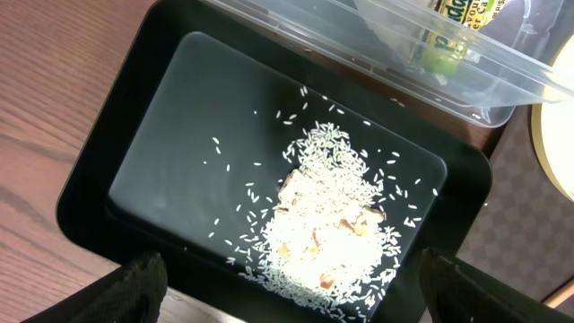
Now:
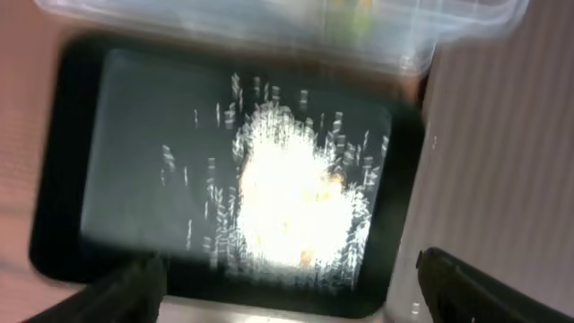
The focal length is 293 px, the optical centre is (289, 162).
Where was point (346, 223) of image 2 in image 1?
[375, 260]
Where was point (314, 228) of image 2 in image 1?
[341, 255]
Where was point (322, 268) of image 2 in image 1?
[338, 298]
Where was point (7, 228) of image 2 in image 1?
[41, 170]
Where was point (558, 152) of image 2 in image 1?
out of view
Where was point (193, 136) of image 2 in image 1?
[247, 129]
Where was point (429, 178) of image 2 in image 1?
[471, 236]
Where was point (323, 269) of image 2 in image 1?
[338, 299]
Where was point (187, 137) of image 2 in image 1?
[241, 128]
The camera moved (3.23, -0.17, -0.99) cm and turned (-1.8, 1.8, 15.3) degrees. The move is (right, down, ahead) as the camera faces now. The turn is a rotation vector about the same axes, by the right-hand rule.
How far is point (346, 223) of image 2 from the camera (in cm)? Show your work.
Same point in image 1: (375, 260)
Lens distortion: small
Corrected for the turn = (375, 260) rotated by (1.8, -1.8, -15.3) degrees = (386, 225)
Disparity in x = 386 − 346 = 40 px
Pixels from centre = 386 − 289 = 97 px
Depth = (focal length × move right − pixels from centre × move ahead) ÷ disparity = (293 × 3.23 − 97 × (-0.99)) ÷ 40 = (946.39 − (-96.03)) ÷ 40 = 1042.42 ÷ 40 = 26.1 cm
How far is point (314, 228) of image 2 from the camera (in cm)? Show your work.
Same point in image 1: (341, 255)
Lens distortion: small
Corrected for the turn = (341, 255) rotated by (1.8, -1.8, -15.3) degrees = (352, 229)
Disparity in x = 352 − 314 = 38 px
Pixels from centre = 352 − 289 = 63 px
Depth = (focal length × move right − pixels from centre × move ahead) ÷ disparity = (293 × 3.23 − 63 × (-0.99)) ÷ 38 = (946.39 − (-62.37)) ÷ 38 = 1008.76 ÷ 38 = 26.5 cm
